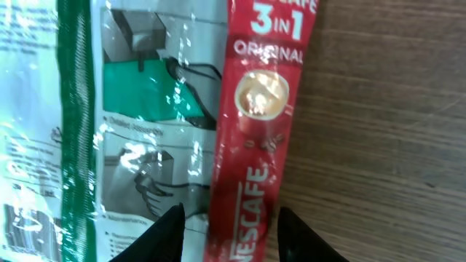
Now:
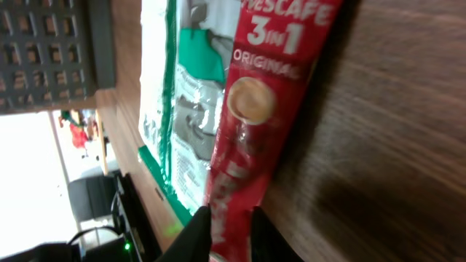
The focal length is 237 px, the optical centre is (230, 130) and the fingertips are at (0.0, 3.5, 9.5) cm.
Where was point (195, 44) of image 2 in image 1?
[146, 78]
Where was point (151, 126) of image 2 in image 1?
[29, 223]
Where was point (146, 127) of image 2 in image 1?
[16, 228]
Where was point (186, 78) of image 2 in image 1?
[130, 124]
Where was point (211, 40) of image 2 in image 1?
[177, 70]
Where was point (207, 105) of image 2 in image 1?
[178, 149]
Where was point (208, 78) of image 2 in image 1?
[174, 116]
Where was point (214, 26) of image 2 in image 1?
[179, 52]
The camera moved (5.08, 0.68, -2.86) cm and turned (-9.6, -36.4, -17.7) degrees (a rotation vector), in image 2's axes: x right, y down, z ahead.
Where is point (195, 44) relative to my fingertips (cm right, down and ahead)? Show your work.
Same point in image 1: (146, 78)
Lens distortion: small
Corrected for the turn = (146, 78) rotated by (9.6, 36.4, 17.7) degrees = (328, 33)
Disparity in x = 328 - 195 = 133 px
Pixels from centre = 328 - 230 = 98 px
Depth = (focal length × move right - pixels from centre × move ahead) / disparity = (237 × 5.08 - 98 × (-2.86)) / 133 = (1203.96 - (-280.28)) / 133 = 1484.24 / 133 = 11.2 cm
Right of the camera = (x - centre x) × depth / focal length = (195 - 230) × 11.2 / 237 = -1.7 cm
Down from the camera = (y - centre y) × depth / focal length = (44 - 130) × 11.2 / 237 = -4.1 cm
From the fingertips = (right, down, depth) - fingertips = (-1.7, -4.1, 11.2) - (0.0, 3.5, 9.5) = (-1.7, -7.6, 1.7) cm
Between the fingers? no
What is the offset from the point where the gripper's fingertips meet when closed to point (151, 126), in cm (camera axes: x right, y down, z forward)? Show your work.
Same point in image 1: (29, 223)
Lens distortion: small
Corrected for the turn = (29, 223) rotated by (9.6, 36.4, 17.7) degrees = (207, 135)
Disparity in x = 207 - 151 = 56 px
Pixels from centre = 207 - 230 = -23 px
Depth = (focal length × move right - pixels from centre × move ahead) / disparity = (237 × 5.08 - (-23) × (-2.86)) / 56 = (1203.96 - 65.78) / 56 = 1138.18 / 56 = 20.3 cm
Right of the camera = (x - centre x) × depth / focal length = (151 - 230) × 20.3 / 237 = -6.8 cm
Down from the camera = (y - centre y) × depth / focal length = (126 - 130) × 20.3 / 237 = -0.3 cm
From the fingertips = (right, down, depth) - fingertips = (-6.8, -0.3, 20.3) - (0.0, 3.5, 9.5) = (-6.8, -3.8, 10.8) cm
Between the fingers? no
